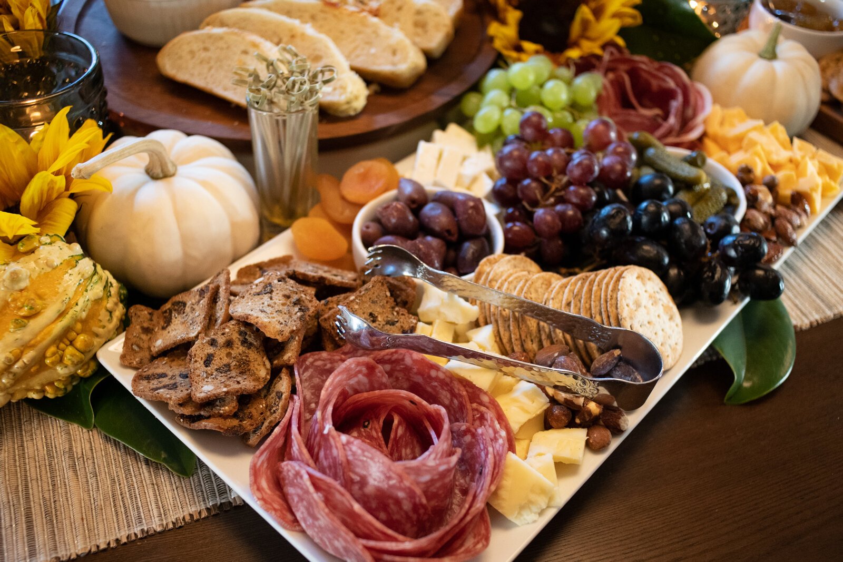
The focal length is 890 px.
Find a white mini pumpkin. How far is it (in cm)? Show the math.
Position in the image: (167, 210)
Edges: (76, 219), (256, 202)
Apparent size = √((256 − 76)² + (219 − 202)²) = 181 px
Actual size ≈ 9.4 cm
Depth = focal length × actual size / apparent size = 890 × 9.4 / 181 = 46.2 cm
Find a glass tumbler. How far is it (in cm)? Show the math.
Position in the image: (284, 165)
Edges: (279, 233), (286, 113)
Apparent size = √((286 − 279)² + (233 − 113)²) = 120 px
Actual size ≈ 6.7 cm
Depth = focal length × actual size / apparent size = 890 × 6.7 / 120 = 49.7 cm
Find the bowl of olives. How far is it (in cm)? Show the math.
Position in the image: (429, 227)
Edges: (355, 218), (501, 235)
Apparent size = √((501 − 355)² + (235 − 218)²) = 147 px
Actual size ≈ 8.0 cm
Depth = focal length × actual size / apparent size = 890 × 8.0 / 147 = 48.4 cm
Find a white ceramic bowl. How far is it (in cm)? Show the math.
Position in the image: (394, 195)
Edges: (352, 226), (501, 227)
Apparent size = √((501 − 352)² + (227 − 226)²) = 149 px
Actual size ≈ 8.3 cm
Depth = focal length × actual size / apparent size = 890 × 8.3 / 149 = 49.6 cm
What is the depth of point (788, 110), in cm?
62.4
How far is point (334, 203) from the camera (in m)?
0.507
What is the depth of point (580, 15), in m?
0.637
